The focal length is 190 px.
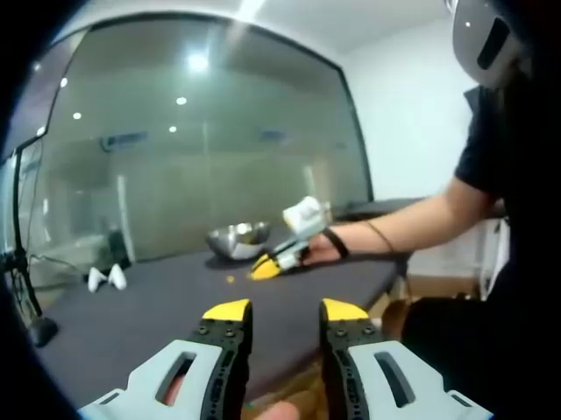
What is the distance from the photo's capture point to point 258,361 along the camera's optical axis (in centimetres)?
14.4

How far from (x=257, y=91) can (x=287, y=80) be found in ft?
1.001

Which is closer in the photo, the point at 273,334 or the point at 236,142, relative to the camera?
the point at 273,334

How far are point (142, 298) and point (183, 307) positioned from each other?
0.131 meters

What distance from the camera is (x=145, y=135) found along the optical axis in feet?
1.922

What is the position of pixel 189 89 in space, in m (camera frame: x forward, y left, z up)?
(0.695, 0.492, 0.628)

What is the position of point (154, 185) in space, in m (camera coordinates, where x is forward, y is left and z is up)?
(0.639, 0.560, 0.115)

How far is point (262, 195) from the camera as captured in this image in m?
0.973

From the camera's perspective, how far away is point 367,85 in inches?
52.71

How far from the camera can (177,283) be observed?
14.59 inches

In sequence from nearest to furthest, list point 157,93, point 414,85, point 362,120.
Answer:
point 157,93
point 414,85
point 362,120

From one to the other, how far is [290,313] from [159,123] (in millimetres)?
888

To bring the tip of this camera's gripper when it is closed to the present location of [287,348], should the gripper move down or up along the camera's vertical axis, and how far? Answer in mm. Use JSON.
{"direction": "down", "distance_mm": 97}

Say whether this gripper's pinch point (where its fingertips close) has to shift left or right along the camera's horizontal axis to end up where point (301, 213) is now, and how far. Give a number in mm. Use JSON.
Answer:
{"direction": "right", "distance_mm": 33}

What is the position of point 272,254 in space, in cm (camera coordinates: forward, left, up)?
(41.2, 3.2, -9.3)

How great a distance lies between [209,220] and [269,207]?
1.102ft

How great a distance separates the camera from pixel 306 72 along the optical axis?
119.7 centimetres

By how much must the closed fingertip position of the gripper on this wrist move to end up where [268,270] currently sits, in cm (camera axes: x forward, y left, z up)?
(24.2, 3.4, -6.8)

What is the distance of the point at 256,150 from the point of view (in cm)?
94.9

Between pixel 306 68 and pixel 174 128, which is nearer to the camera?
pixel 174 128

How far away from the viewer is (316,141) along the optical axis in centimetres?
122.4

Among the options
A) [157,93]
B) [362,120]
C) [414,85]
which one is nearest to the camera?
[157,93]

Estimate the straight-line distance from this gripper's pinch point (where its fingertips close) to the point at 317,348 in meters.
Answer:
0.109

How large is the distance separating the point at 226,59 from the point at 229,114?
0.422 m

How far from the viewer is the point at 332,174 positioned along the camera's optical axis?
1.316 m

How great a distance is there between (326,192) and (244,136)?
0.672m

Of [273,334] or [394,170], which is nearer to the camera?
[273,334]
